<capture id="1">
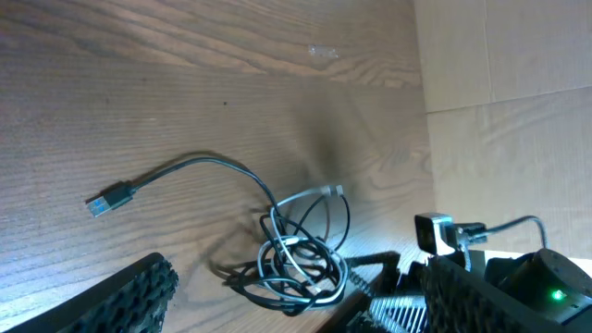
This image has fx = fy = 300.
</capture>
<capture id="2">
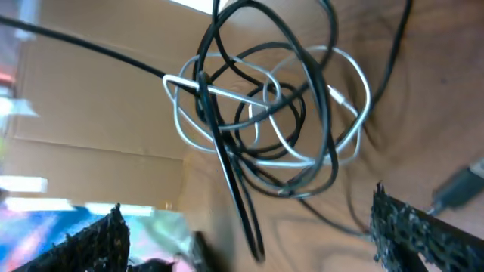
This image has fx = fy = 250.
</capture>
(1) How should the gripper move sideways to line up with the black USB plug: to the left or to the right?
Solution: right
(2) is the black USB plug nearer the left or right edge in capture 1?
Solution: left
